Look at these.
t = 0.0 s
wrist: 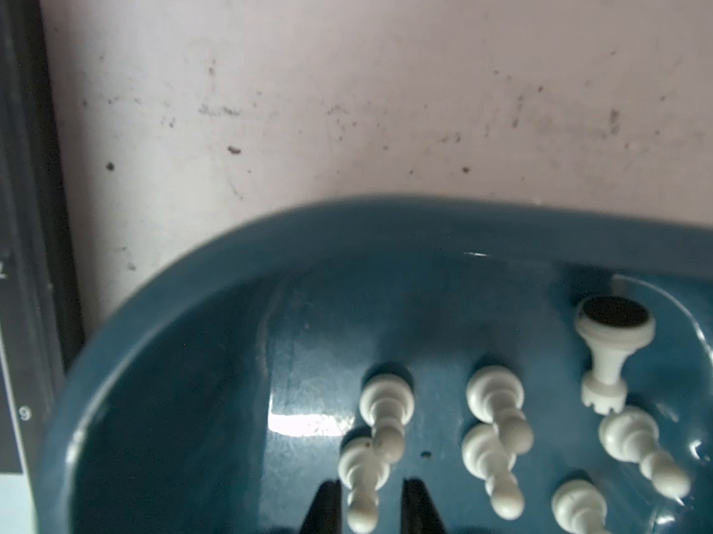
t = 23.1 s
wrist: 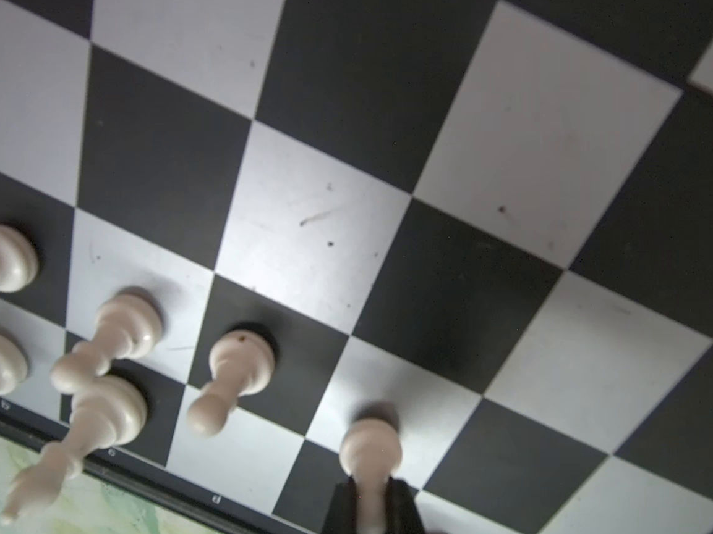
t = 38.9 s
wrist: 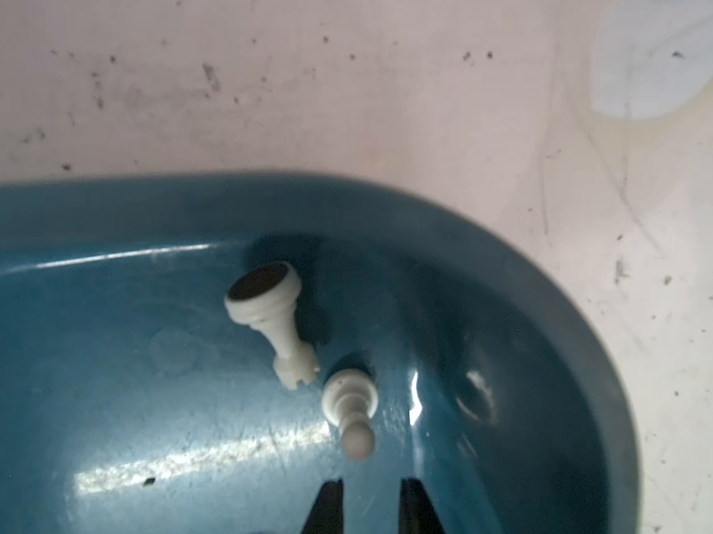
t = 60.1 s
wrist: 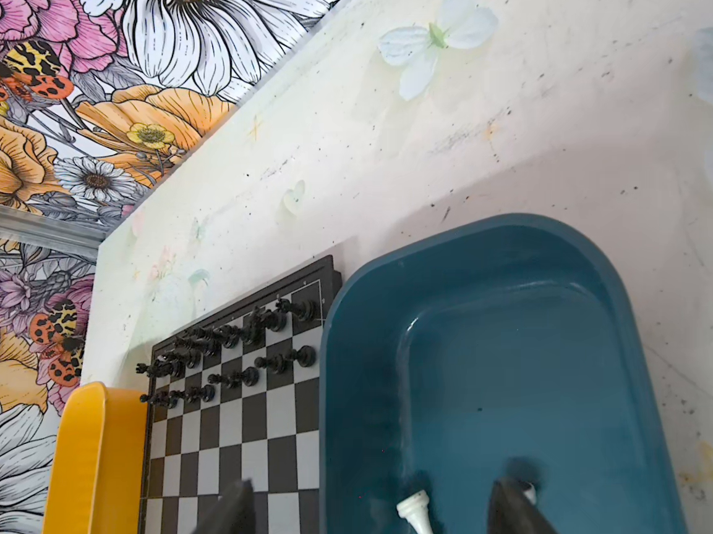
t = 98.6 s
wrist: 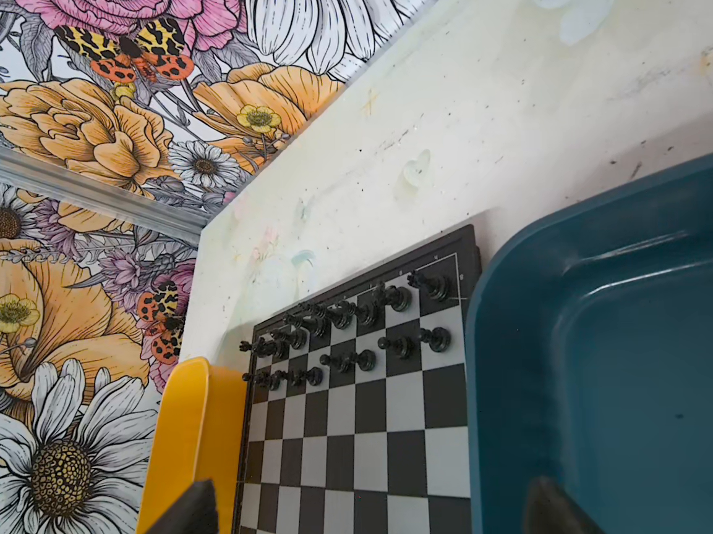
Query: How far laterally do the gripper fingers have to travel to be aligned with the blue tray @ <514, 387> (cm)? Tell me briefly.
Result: About 7.4 cm to the right, I think.
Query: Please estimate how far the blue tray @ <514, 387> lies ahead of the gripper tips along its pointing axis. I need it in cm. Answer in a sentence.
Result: That'd be 9.6 cm.
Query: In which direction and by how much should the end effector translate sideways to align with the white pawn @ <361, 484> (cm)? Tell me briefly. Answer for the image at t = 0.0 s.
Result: 0.1 cm to the left, more or less.
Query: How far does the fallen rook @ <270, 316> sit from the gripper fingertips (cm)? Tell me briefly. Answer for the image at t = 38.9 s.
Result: Around 4.5 cm, I'd say.
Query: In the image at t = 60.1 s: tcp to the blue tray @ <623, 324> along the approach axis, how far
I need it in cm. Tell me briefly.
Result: 6.3 cm along the approach axis.
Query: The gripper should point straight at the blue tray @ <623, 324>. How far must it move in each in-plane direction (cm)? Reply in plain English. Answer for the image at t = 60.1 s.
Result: 9.4 cm to the right and 0.3 cm up, then it's aligned.
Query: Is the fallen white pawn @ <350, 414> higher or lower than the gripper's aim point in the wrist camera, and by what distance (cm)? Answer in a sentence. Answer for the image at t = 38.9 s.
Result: Moving 0.8 cm up aligns it.
